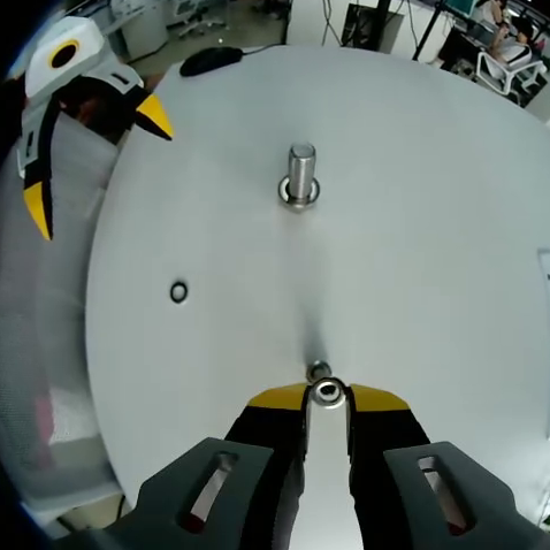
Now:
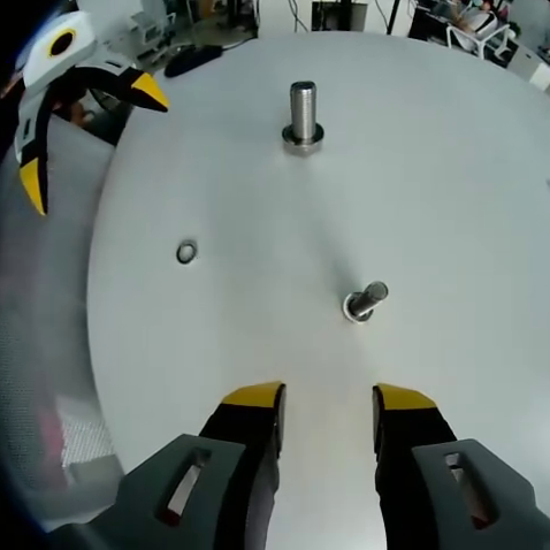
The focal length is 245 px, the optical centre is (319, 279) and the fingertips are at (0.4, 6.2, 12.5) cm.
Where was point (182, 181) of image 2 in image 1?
[180, 216]
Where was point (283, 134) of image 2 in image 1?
[279, 188]
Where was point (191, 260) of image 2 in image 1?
[182, 300]
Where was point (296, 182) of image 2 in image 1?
[285, 241]
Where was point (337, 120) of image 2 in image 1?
[338, 171]
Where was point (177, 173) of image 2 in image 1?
[176, 205]
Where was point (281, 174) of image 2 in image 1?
[273, 228]
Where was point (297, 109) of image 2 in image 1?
[295, 173]
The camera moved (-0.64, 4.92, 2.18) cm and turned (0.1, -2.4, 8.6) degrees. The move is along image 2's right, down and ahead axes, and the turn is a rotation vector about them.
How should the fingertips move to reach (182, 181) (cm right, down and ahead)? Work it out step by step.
Match in image 1: (180, 216)
Lens distortion: too large to triangulate
Depth by eye ~ 18.4 cm
Right of the camera ~ -12.4 cm
Down from the camera ~ -9.0 cm
Offset = (right, down, depth) - fingertips = (-12.4, -9.0, 18.4) - (0.4, 6.2, 12.5) = (-12.8, -15.2, 5.9) cm
Would closing now pinch that exact spot? no
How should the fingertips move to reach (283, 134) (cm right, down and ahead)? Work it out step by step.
Match in image 1: (279, 188)
Lens distortion: too large to triangulate
Depth by eye ~ 17.9 cm
Right of the camera ~ -3.0 cm
Down from the camera ~ -12.3 cm
Offset = (right, down, depth) - fingertips = (-3.0, -12.3, 17.9) - (0.4, 6.2, 12.5) = (-3.4, -18.5, 5.4) cm
Would closing now pinch that exact spot? no
